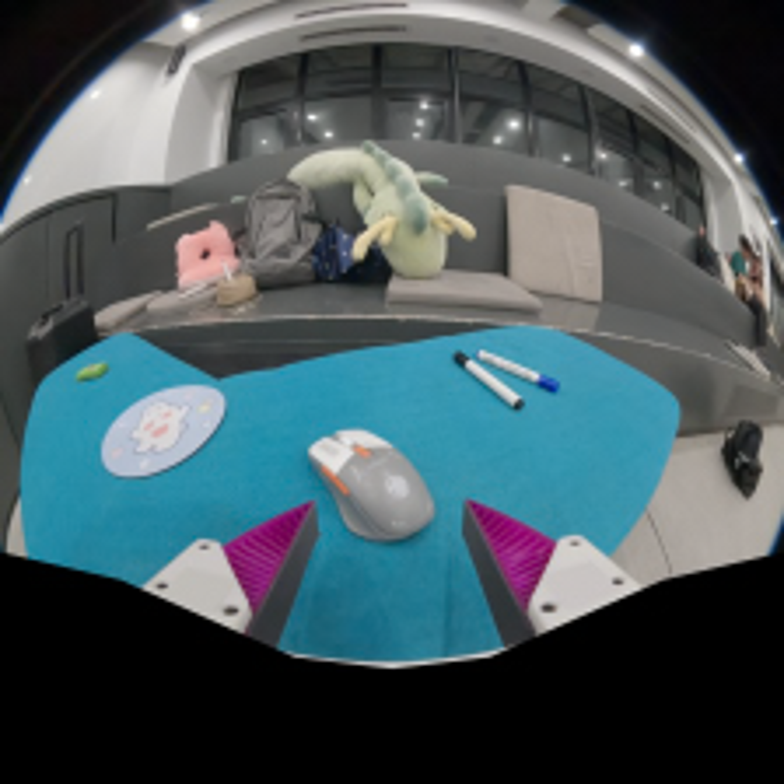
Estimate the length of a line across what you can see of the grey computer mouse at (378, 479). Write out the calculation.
Physical size ~ 6.5 cm
Endpoints: (337, 503), (410, 462)
Size in the image = sqrt((410 - 337)**2 + (503 - 462)**2) = 84 px
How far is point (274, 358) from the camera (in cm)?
77.2
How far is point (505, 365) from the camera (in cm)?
45.1
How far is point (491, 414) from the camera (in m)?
0.353
